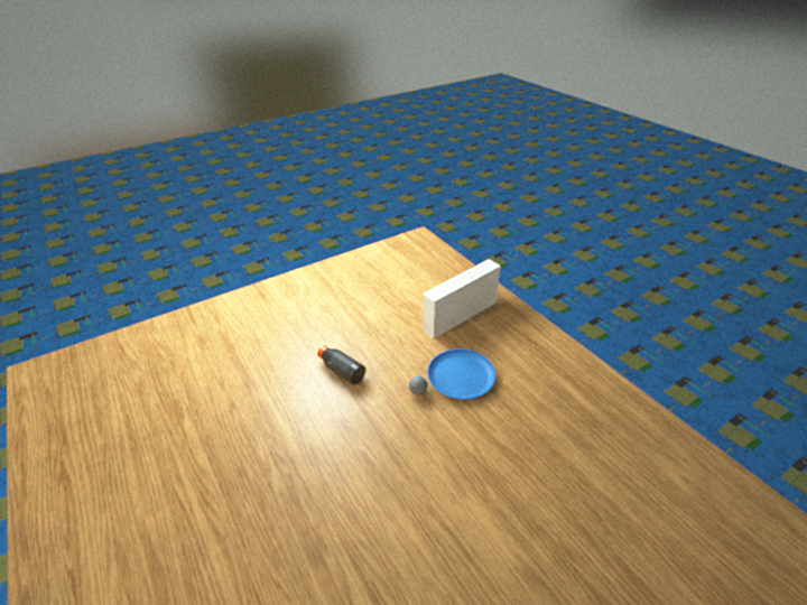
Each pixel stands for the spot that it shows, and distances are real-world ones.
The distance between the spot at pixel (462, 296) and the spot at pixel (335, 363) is 32.7 centimetres.
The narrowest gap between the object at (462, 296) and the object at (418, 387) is 14.3 centimetres.
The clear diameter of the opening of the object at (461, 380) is 13.8 centimetres.
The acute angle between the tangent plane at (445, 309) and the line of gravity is 0 deg.
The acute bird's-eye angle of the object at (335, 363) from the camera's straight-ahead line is 49 deg.
